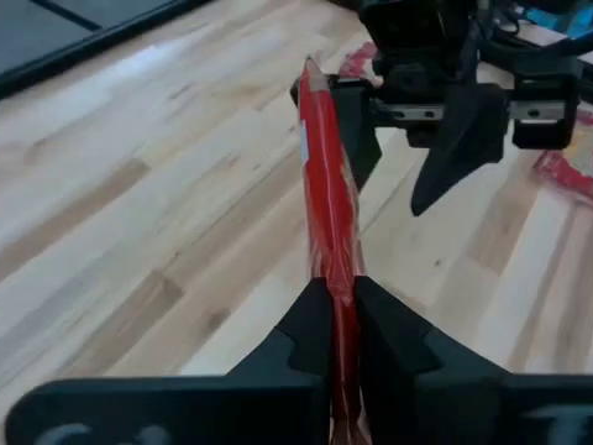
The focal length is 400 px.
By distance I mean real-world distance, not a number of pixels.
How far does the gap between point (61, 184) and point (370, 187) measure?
32.3 cm

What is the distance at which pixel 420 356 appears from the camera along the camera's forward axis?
0.063 m

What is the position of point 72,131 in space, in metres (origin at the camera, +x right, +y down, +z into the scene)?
(-0.254, -0.103, 0.455)

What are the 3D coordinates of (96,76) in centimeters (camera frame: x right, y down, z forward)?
(-25.8, -18.9, 52.0)

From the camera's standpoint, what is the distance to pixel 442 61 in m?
0.241

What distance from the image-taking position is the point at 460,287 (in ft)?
1.237

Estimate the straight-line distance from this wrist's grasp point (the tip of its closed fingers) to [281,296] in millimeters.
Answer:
252

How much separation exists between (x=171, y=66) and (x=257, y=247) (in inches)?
12.59

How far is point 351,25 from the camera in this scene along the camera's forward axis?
0.678 m

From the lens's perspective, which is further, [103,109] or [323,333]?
[103,109]

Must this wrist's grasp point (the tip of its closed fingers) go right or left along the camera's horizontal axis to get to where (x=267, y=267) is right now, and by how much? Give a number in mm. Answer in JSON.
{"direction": "left", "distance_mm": 39}

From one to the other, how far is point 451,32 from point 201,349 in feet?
0.935

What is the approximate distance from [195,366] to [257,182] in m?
0.202

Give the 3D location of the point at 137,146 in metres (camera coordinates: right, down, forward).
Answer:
(-0.178, -0.085, 0.451)

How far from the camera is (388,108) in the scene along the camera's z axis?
26.0cm

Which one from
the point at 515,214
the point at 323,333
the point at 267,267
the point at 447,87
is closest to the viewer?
the point at 323,333

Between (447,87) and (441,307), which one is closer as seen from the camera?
(447,87)

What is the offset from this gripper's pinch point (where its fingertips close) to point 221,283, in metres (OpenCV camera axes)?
(-0.079, 0.035, 0.248)

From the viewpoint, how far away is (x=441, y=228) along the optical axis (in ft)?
1.379

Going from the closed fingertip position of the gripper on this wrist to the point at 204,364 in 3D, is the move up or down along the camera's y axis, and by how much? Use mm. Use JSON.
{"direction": "down", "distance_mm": 91}

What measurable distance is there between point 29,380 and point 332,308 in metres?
0.308

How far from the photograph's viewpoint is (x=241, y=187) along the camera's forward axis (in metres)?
0.428

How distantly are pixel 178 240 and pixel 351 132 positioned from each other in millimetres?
208

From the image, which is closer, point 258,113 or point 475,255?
point 475,255

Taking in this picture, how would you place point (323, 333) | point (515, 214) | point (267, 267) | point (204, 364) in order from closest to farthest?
point (323, 333)
point (204, 364)
point (267, 267)
point (515, 214)

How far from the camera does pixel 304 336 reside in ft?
0.232

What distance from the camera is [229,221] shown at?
39.9 centimetres
